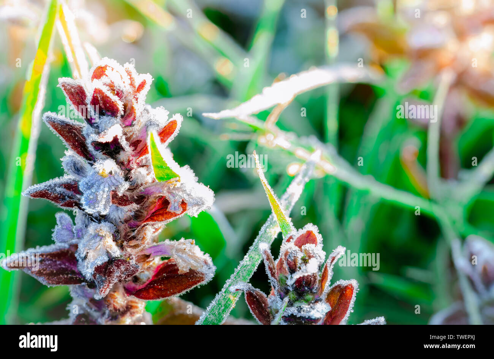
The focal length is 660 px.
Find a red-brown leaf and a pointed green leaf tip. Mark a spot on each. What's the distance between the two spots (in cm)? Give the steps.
Red-brown leaf: at (169, 282), depth ≈ 10.6 cm
Pointed green leaf tip: at (275, 203), depth ≈ 10.5 cm
Offset across the image ≈ 2.1 cm
Depth offset = 10.6 - 10.5 = 0.1 cm
Straight-line distance = √(offset across the image² + depth offset²) = √(2.1² + 0.1²) = 2.1 cm
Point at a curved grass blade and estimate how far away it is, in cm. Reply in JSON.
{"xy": [255, 253], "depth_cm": 11.0}
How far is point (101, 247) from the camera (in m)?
0.10
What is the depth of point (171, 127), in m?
0.10
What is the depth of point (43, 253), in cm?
10.5
